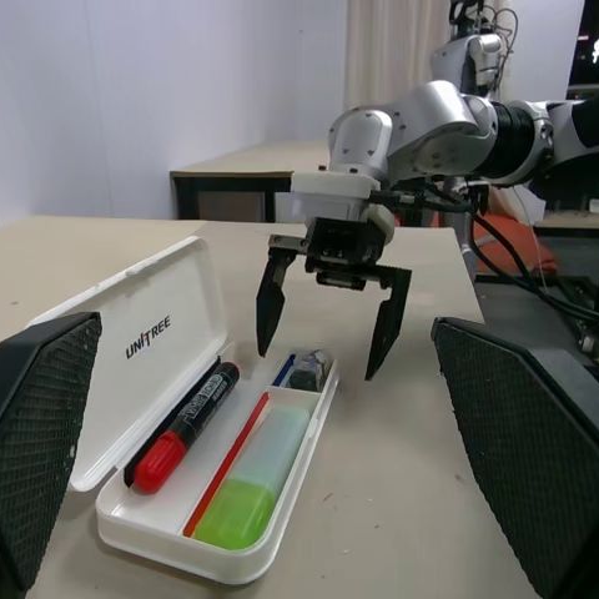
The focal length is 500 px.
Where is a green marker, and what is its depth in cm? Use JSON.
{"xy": [236, 518], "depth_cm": 22.6}
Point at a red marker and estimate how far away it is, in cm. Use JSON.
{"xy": [177, 439], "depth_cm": 27.5}
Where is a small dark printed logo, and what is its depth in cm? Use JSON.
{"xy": [144, 342], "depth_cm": 30.0}
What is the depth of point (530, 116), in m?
0.367
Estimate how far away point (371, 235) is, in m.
0.331
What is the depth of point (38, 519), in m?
0.071
